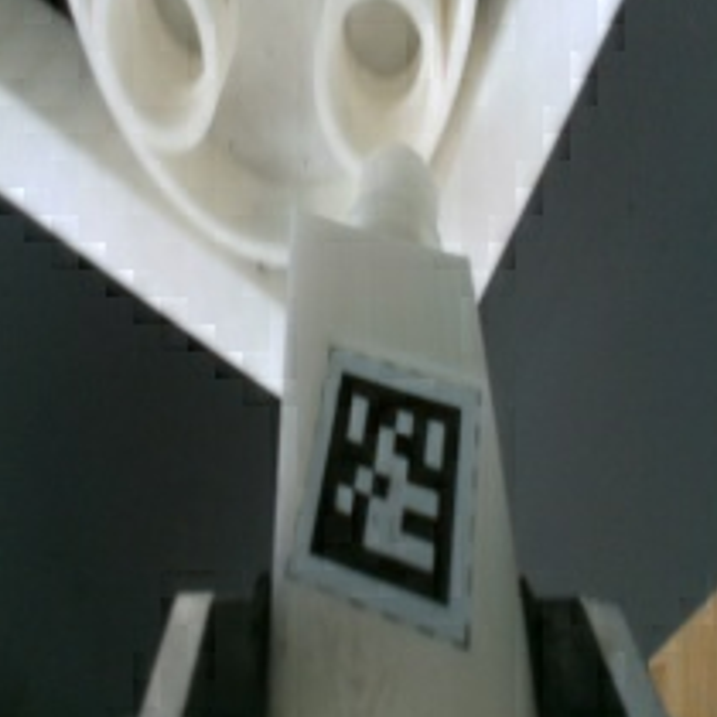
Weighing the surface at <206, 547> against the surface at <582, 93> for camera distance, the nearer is the surface at <582, 93>.
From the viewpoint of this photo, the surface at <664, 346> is 19.7 centimeters away.
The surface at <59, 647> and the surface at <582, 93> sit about 31.0 centimeters from each other.
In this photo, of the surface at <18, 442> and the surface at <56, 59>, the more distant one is the surface at <18, 442>.
